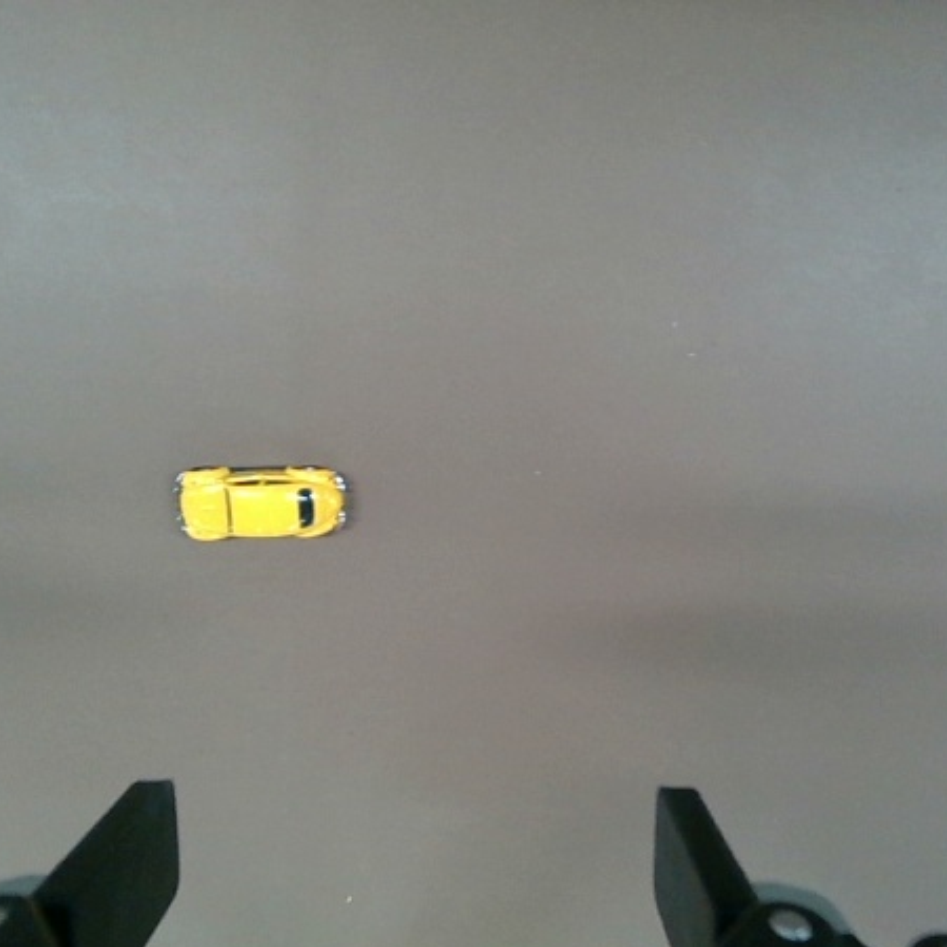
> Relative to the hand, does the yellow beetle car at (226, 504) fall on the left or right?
left
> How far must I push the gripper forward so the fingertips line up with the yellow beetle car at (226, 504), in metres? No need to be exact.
0.37
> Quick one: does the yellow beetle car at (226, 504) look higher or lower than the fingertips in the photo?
higher
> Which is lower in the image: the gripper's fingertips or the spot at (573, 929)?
the spot at (573, 929)
